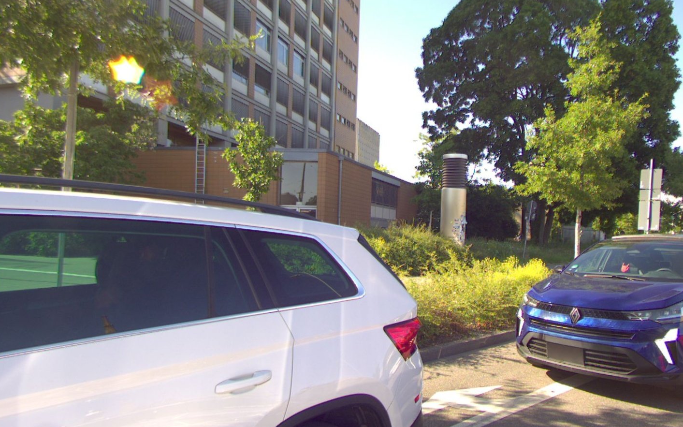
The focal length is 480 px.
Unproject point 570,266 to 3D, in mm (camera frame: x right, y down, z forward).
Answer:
(2939, 652, 6067)

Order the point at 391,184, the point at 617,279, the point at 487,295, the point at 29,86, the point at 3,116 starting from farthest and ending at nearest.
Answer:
the point at 391,184 → the point at 3,116 → the point at 487,295 → the point at 617,279 → the point at 29,86

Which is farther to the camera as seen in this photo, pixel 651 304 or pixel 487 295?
pixel 487 295

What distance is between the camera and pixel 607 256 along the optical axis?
6672 mm

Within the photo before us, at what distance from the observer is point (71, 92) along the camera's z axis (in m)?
4.53

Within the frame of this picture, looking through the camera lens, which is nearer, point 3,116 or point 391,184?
point 3,116

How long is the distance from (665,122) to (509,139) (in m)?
8.92

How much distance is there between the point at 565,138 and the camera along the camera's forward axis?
36.8ft

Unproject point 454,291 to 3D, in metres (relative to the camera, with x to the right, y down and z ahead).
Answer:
(1.80, 1.19, 7.53)

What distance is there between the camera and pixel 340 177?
2436cm

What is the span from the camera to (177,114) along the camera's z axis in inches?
181

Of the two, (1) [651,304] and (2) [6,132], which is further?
(2) [6,132]

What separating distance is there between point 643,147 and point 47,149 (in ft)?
112

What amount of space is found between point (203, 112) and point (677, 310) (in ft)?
15.7

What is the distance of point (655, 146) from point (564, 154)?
25015 mm

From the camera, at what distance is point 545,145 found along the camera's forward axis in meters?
11.5

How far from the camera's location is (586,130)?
11.2 metres

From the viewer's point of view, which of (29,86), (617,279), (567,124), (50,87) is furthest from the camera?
(567,124)

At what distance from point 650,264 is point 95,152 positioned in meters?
19.8

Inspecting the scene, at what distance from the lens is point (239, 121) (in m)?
5.04

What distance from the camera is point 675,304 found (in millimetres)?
4309

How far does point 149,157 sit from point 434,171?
14.7 meters

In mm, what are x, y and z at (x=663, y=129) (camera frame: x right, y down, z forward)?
(19310, -4792, 28551)
